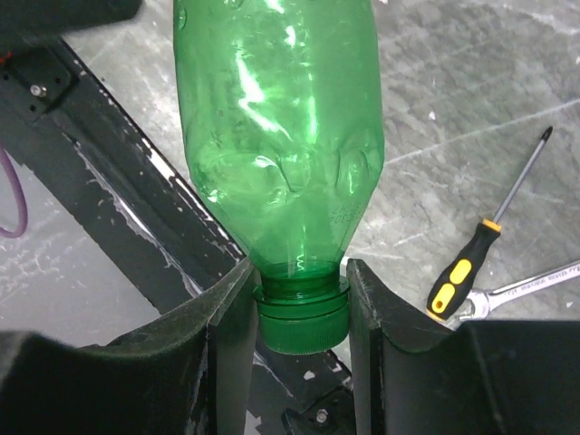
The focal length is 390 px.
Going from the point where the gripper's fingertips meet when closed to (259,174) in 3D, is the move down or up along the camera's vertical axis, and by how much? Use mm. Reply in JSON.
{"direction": "up", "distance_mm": 31}

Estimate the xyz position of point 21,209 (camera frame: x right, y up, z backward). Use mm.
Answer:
(-290, 9, -445)

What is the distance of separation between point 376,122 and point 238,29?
5.1 centimetres

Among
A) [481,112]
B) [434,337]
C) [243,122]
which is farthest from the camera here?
[481,112]

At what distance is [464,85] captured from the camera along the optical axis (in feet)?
1.118

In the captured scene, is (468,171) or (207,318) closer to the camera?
(207,318)

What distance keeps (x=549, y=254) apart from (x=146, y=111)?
0.415 metres

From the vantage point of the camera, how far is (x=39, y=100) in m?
0.414

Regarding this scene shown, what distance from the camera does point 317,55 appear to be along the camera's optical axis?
114 mm

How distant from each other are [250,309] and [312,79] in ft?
0.236

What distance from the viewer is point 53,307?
457 millimetres

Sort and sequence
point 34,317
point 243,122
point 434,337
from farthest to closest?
1. point 34,317
2. point 243,122
3. point 434,337

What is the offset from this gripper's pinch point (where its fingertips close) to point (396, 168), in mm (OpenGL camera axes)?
(95, 65, -215)

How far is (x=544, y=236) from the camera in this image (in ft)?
1.142

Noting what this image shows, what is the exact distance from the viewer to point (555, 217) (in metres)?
0.343

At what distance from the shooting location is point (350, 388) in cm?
40.5

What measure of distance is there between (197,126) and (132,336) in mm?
71

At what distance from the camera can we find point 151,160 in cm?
40.9

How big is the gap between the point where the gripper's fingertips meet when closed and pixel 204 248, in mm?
280

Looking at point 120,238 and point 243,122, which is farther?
point 120,238

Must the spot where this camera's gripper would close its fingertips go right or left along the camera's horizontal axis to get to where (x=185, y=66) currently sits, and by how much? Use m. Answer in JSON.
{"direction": "left", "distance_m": 0.038}

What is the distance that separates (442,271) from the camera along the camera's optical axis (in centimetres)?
37.2

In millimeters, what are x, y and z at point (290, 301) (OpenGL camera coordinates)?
(0, -27, -127)

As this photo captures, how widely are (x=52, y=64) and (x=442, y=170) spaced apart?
39.6 cm

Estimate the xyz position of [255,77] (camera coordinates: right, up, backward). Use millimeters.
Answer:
(-10, 41, -115)

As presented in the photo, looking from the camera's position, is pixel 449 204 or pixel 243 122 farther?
pixel 449 204

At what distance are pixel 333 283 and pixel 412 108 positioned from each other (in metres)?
0.271
